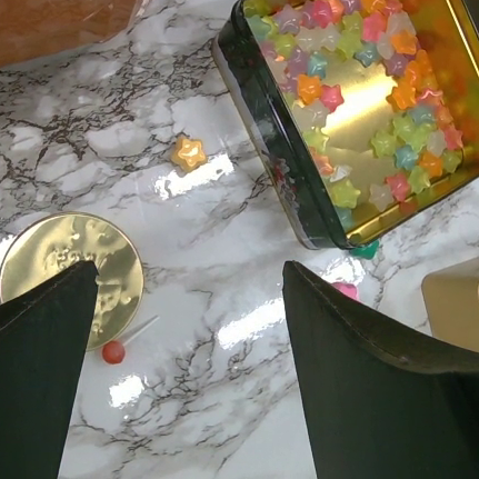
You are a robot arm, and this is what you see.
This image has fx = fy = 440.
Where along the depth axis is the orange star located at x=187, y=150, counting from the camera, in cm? About 27.9 centimetres.
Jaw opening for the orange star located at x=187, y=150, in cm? About 2.4 centimetres.
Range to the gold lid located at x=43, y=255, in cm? About 25.2 centimetres.
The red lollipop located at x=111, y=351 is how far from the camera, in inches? About 10.2 inches.
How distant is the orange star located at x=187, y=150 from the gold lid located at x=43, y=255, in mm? About 108 millimetres.
